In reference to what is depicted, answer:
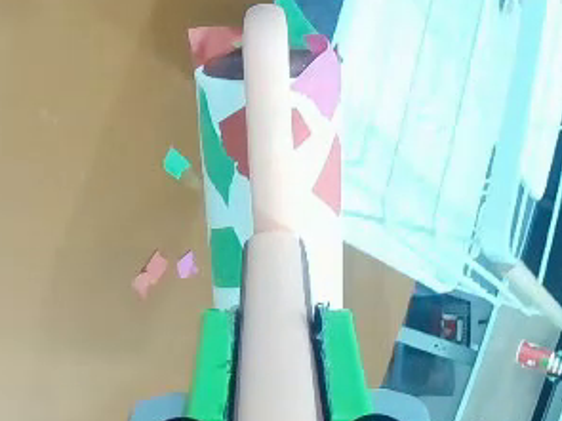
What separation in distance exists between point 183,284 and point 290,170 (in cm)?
52.0

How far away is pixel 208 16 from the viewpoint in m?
0.62

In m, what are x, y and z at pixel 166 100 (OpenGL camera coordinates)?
(-0.100, 0.096, -0.595)

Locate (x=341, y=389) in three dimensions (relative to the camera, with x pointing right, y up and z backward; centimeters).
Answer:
(1.1, -3.3, -12.3)

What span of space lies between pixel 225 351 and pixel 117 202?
0.46 metres

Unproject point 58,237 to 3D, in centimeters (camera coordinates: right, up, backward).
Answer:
(-17.6, -2.2, -53.0)

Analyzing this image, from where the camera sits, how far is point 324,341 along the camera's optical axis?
13.6 cm

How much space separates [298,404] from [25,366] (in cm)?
47.0

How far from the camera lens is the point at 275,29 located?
164 millimetres

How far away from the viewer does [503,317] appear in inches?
77.18

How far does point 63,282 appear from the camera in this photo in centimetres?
54.5

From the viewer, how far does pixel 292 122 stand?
165 millimetres

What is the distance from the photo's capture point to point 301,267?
0.15m

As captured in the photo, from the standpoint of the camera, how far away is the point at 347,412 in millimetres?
117

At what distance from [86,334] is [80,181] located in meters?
0.14

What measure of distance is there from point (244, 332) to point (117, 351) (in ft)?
1.67

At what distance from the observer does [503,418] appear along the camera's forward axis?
226.1cm

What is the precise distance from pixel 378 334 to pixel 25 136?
0.72m
